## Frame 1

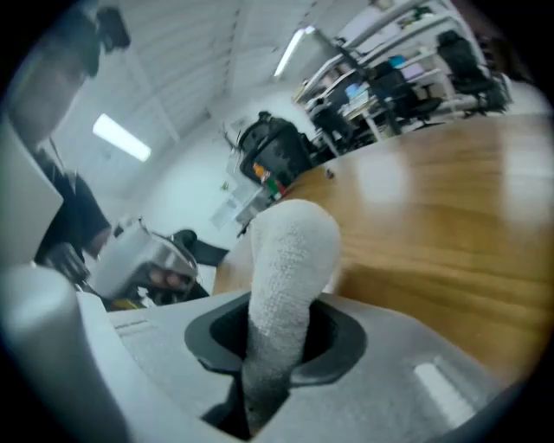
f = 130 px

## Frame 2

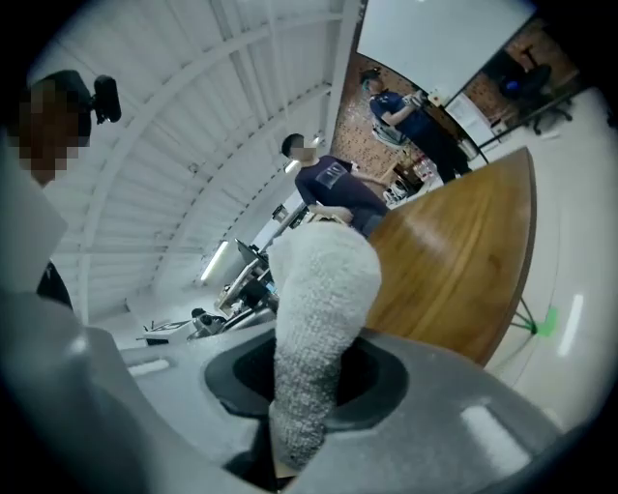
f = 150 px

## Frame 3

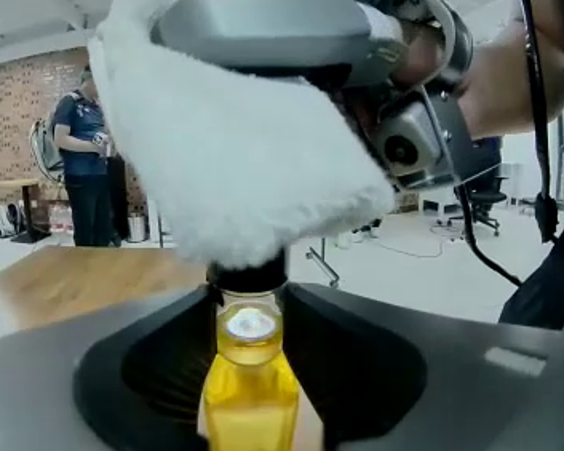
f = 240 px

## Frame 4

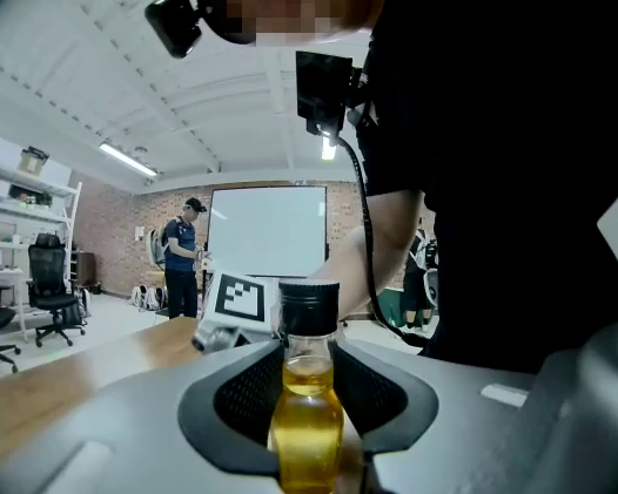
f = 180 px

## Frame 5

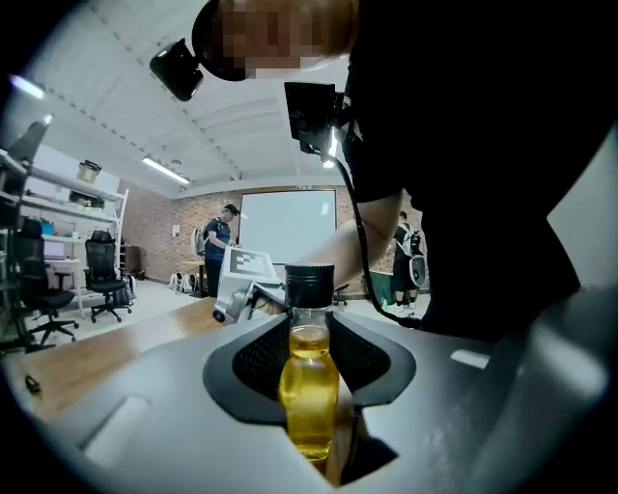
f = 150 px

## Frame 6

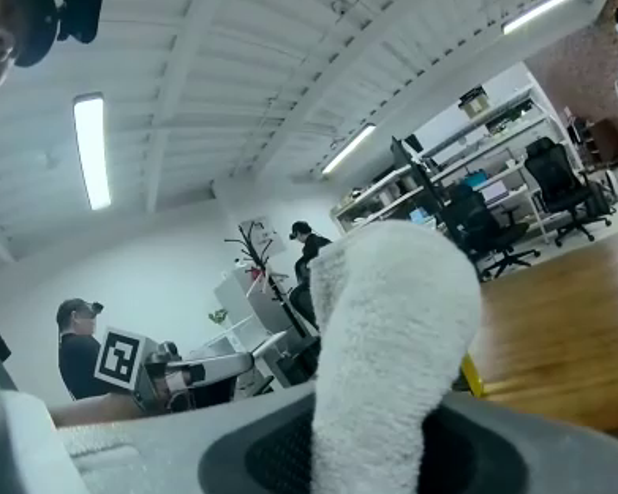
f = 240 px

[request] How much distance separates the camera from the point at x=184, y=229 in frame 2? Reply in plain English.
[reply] Its depth is about 207.3 cm.
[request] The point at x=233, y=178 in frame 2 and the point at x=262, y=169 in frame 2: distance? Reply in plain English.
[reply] approx 79.6 cm
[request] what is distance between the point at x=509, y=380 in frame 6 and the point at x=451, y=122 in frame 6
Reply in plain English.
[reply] The distance is about 522.0 cm.
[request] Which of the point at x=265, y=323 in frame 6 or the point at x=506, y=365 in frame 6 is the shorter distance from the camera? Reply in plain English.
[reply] The point at x=506, y=365 in frame 6, it seems.
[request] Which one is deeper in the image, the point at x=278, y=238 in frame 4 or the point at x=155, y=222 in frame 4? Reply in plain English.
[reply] My answer is the point at x=155, y=222 in frame 4.
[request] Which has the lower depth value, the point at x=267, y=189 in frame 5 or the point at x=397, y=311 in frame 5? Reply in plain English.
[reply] The point at x=397, y=311 in frame 5, I think.
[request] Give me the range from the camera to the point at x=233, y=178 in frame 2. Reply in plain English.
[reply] 250.2 cm or so.
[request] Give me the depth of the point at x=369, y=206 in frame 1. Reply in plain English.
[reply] Maybe 17.1 cm.
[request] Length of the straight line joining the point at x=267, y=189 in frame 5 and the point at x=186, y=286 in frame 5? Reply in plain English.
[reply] They're about 289.4 cm apart.
